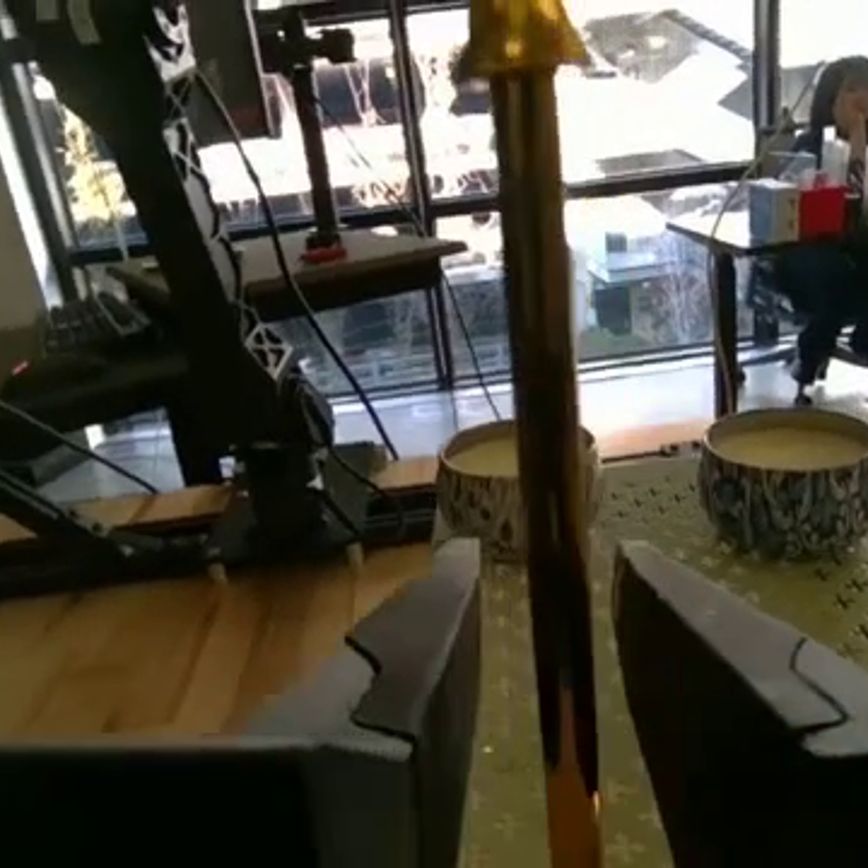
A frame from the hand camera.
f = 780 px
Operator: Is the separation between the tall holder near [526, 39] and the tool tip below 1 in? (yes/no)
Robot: No
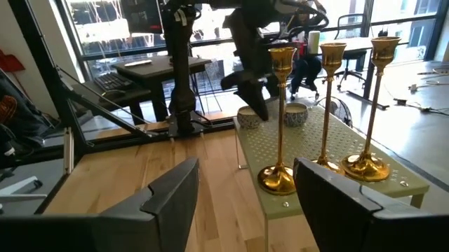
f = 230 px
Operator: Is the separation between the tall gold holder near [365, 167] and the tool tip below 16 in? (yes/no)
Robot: Yes
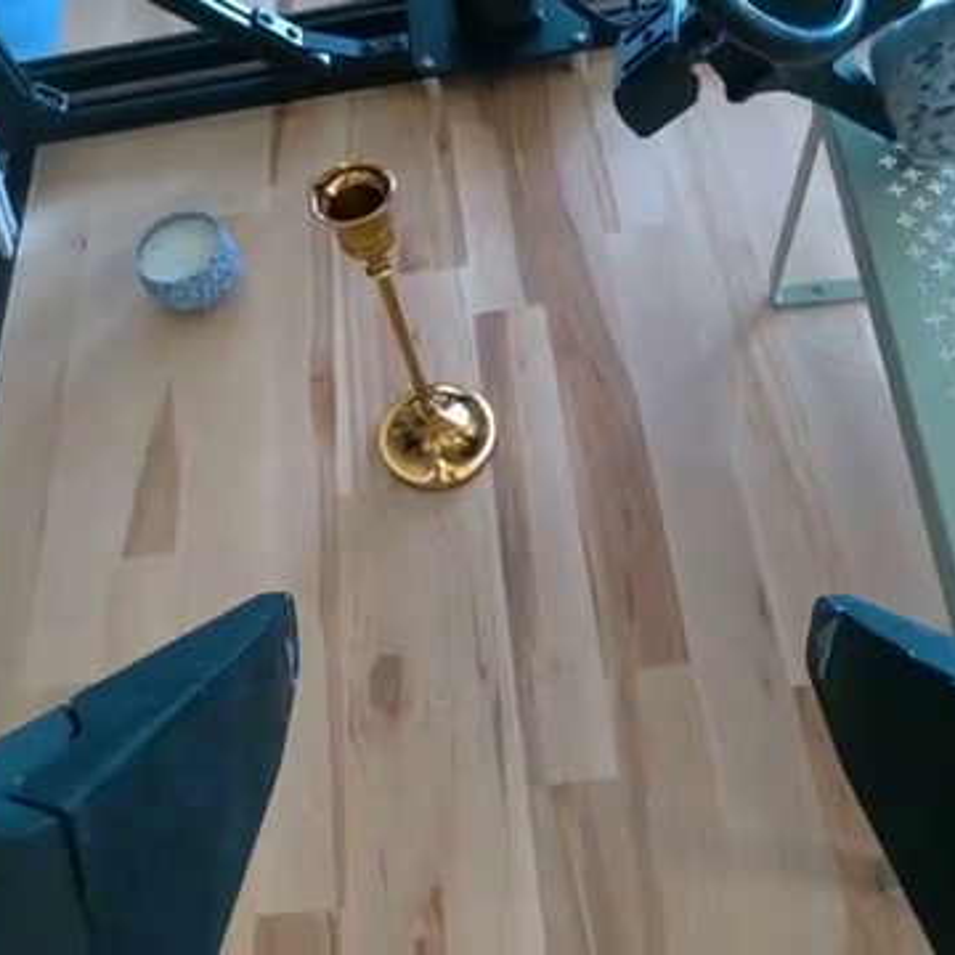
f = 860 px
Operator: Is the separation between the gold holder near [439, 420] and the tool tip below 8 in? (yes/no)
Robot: No
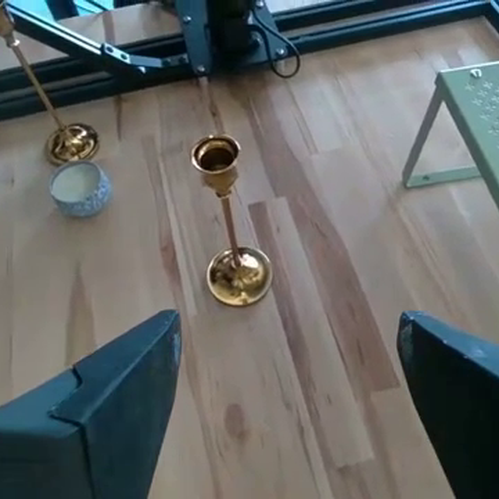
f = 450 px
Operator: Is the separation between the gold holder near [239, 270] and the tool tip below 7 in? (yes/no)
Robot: No
